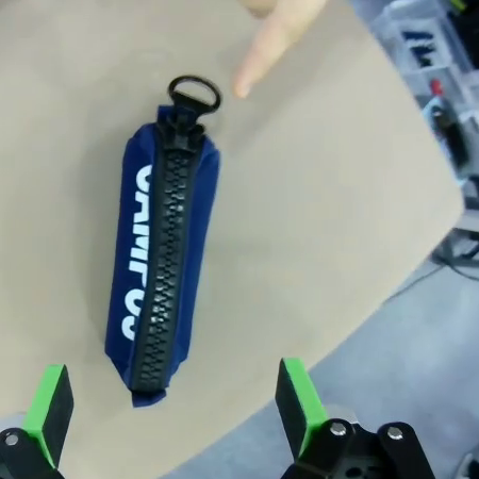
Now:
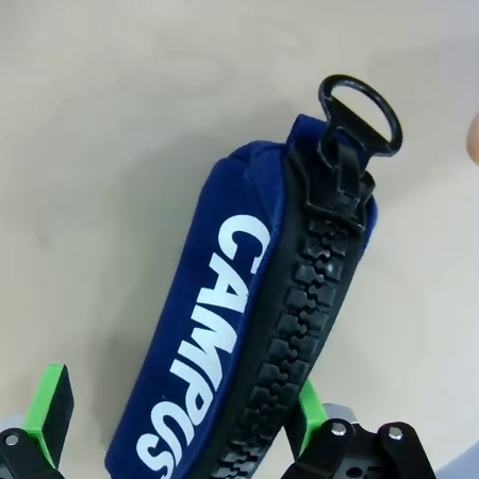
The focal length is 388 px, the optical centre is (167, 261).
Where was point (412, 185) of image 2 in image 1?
[256, 126]
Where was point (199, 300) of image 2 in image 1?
[134, 222]
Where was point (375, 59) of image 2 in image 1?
[215, 53]
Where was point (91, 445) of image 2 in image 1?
[91, 345]
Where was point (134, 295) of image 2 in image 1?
[97, 232]
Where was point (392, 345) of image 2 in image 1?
[273, 230]
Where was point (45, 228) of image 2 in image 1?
[35, 204]
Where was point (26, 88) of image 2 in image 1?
[5, 124]
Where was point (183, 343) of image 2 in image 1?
[131, 250]
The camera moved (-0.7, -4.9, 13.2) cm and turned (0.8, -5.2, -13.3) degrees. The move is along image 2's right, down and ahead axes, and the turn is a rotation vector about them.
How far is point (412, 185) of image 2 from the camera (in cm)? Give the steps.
Match in image 1: (256, 126)
Lens distortion: too large to triangulate
Depth ≈ 19.3 cm
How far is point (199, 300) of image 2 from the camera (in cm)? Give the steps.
Match in image 1: (134, 222)
Lens distortion: small
With the camera's turn undone = (134, 222) rotated by (-0.8, 5.2, 13.3) degrees = (178, 225)
Shift in y = 225 − 300 = -75 px
Pixels from centre = 225 − 261 = -36 px
Depth = (focal length × move down − pixels from centre × move ahead) / shift = (388 × (-4.9) − (-36) × 13.2) / (-75) = (-1901.2 − (-475.2)) / (-75) = -1426 / (-75) = 19.0 cm
